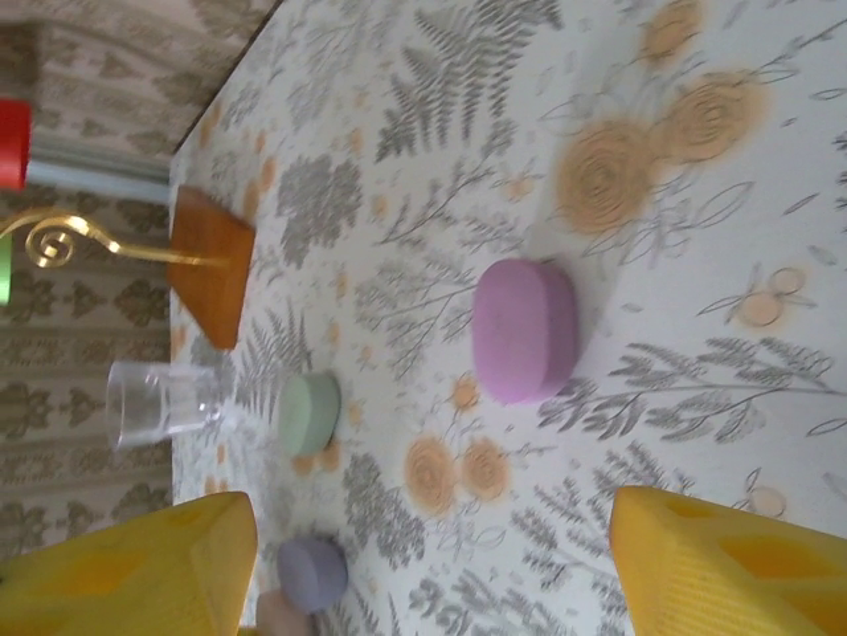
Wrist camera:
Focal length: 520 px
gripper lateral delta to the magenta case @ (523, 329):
3.7 cm right.
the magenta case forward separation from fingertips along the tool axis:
11.1 cm.
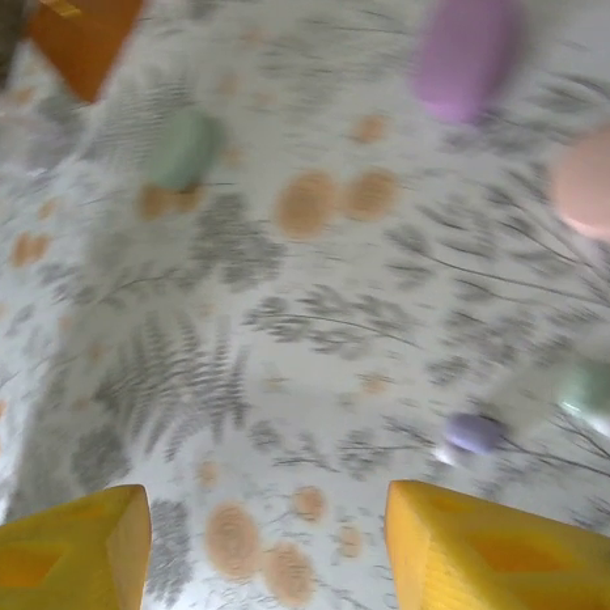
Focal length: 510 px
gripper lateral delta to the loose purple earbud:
8.4 cm right.
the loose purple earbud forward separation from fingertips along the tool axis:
9.4 cm.
